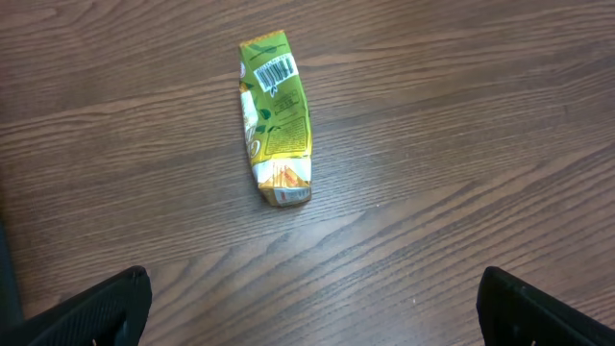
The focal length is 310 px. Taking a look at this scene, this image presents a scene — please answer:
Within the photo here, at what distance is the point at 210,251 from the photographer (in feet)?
0.848

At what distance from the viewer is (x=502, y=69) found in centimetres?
32.3

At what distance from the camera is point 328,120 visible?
29.7 centimetres

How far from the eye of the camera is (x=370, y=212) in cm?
27.4

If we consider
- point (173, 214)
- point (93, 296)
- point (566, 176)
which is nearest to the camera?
point (93, 296)

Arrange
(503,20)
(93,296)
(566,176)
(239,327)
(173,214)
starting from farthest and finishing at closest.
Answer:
(503,20)
(566,176)
(173,214)
(239,327)
(93,296)

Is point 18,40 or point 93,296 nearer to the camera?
point 93,296

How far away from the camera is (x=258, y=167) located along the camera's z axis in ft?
0.745

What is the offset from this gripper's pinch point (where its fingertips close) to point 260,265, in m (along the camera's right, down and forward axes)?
(-0.038, 0.042, 0.162)

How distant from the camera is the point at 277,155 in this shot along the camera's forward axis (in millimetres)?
226

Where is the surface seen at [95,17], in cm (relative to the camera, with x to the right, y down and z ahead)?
(-21.9, -16.0, 31.7)

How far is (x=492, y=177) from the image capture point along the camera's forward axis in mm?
289

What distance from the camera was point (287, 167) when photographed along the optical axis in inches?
8.71

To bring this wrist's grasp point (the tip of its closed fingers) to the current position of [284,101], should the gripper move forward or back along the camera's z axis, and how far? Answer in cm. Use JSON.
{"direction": "forward", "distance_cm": 14.1}

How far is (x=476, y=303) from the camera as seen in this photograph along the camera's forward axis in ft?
0.287

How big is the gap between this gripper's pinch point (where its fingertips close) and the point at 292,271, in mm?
169

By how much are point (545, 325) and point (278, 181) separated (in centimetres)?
17.3

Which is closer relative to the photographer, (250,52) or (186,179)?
(250,52)

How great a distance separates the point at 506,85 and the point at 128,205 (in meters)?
0.381

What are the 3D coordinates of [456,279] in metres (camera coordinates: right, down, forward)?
(0.125, 0.089, 0.262)

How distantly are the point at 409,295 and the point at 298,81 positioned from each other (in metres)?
0.194

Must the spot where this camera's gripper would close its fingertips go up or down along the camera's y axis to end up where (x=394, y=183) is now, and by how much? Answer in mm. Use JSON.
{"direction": "up", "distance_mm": 25}

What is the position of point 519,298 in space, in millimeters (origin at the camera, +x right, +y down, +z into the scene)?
(49, 29, 71)

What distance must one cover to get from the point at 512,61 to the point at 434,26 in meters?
0.089

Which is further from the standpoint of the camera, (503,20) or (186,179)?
(503,20)

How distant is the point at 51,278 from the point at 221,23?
0.276 m

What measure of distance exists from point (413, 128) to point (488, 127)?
75 millimetres
